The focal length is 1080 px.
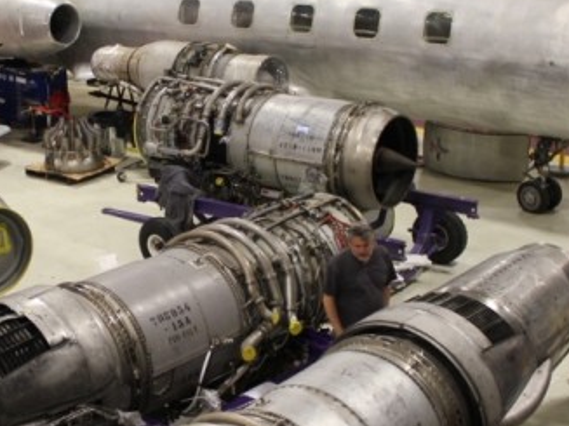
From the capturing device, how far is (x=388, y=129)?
38.9ft

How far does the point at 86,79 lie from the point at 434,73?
651 centimetres

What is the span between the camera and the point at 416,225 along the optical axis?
40.6 ft

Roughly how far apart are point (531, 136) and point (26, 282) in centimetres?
756

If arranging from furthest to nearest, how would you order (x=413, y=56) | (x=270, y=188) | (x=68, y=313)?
(x=413, y=56)
(x=270, y=188)
(x=68, y=313)

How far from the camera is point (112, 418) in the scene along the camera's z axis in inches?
282

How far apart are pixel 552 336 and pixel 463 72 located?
6681 mm

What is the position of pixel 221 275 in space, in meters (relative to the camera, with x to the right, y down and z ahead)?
(-0.47, 0.46, 8.04)

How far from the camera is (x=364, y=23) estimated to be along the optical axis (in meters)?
14.7

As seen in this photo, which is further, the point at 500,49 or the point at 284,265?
the point at 500,49

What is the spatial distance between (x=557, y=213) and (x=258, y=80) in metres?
4.19

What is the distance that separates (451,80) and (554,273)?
6.31 m

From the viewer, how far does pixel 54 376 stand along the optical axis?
6894 millimetres

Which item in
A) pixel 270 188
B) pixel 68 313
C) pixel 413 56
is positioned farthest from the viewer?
pixel 413 56

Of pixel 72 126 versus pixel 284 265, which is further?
pixel 72 126

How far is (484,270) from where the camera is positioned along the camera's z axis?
26.1 feet

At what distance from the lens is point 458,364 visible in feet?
21.6

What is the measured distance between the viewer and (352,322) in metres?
8.35

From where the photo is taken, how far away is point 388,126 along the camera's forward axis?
1166cm

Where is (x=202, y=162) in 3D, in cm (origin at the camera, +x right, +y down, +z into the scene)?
(-92, -57, 1218)

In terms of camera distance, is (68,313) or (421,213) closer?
(68,313)

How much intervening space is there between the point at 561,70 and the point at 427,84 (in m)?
1.77

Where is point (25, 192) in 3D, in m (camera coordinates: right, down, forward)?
(-3.72, -0.30, 15.31)
